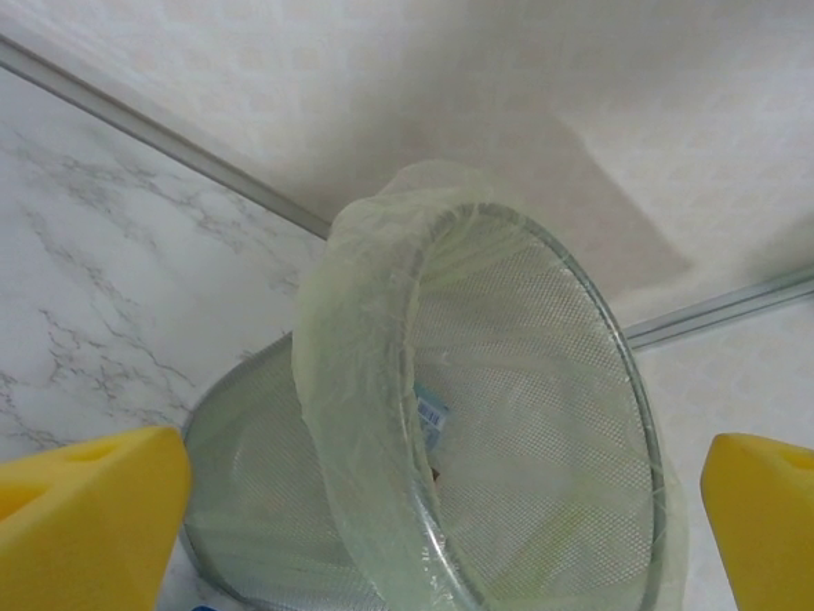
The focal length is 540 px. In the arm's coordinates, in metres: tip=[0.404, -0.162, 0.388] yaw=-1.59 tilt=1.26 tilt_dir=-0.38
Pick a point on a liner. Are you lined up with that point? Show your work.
Liner: pixel (346, 320)
Spot straight below the gripper: left of the image
Offset right in the image: about 0.054 m
Offset up in the image: about 0.095 m
Image right, in the arm's axes = (cos(yaw), sin(yaw)) = (cos(-1.59), sin(-1.59)) = (-0.019, -1.000)
Image up, in the arm's axes = (-sin(yaw), cos(yaw)) = (1.000, -0.019)
Move = offset right * image right + offset up * image up = 0.054 * (-0.019, -1.000) + 0.095 * (1.000, -0.019) = (0.094, -0.056) m
Target = tip + move = (0.404, -0.162) + (0.094, -0.056) = (0.498, -0.218) m
Length of the move = sqrt(0.094^2 + (-0.056)^2) = 0.109 m
Lined up (within 0.02 m)? 0.109 >= 0.02, so no
